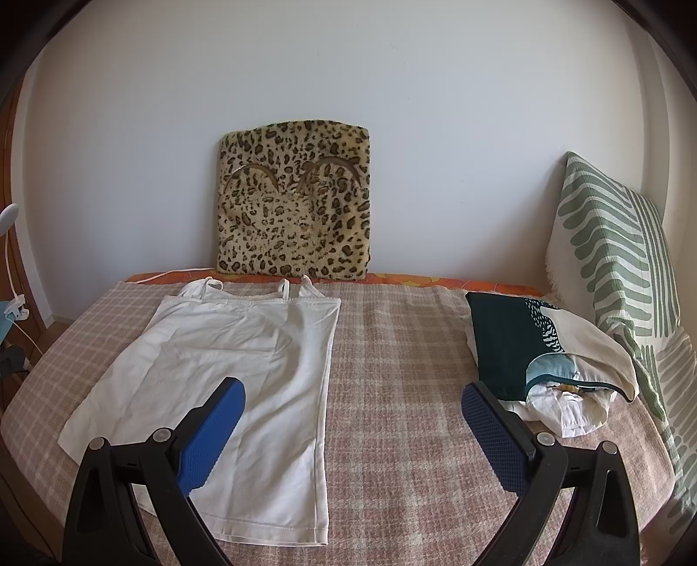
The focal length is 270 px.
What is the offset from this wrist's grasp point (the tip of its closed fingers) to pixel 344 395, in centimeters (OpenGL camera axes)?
(-0.8, -8.0, -19.0)

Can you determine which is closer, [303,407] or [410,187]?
[303,407]

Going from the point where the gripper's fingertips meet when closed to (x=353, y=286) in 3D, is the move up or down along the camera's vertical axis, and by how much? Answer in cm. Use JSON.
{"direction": "up", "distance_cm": 6.8}

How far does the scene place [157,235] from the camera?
654 mm

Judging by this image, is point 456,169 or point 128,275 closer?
point 456,169

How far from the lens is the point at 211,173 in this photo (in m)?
0.572

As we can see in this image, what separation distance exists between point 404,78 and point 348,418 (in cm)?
68.7

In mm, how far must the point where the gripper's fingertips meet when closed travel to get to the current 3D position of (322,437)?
178

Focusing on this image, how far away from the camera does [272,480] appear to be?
21.7 cm

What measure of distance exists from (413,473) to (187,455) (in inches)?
9.86

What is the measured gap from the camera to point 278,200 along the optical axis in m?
0.558

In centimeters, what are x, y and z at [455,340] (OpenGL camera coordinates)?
(17.2, -6.3, -41.1)

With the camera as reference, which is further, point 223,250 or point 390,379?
point 223,250

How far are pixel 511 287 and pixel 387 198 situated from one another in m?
0.392

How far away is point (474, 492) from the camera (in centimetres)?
20.7

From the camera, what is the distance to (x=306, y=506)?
0.650 ft

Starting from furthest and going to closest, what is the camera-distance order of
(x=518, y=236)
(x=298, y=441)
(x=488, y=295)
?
1. (x=518, y=236)
2. (x=488, y=295)
3. (x=298, y=441)

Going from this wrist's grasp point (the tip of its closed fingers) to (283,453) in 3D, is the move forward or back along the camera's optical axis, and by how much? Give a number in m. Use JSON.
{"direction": "forward", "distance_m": 0.116}

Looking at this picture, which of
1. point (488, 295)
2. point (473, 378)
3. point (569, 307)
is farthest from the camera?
point (569, 307)

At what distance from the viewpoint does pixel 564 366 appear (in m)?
0.270

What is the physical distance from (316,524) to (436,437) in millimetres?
166

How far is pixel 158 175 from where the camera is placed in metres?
0.562

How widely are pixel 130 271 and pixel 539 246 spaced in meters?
1.346

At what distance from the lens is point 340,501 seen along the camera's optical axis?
207mm

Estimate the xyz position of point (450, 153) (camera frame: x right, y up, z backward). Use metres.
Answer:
(0.241, 0.359, -0.543)

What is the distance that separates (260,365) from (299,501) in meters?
0.198

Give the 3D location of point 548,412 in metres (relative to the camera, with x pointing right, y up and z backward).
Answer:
(0.240, -0.135, -0.239)
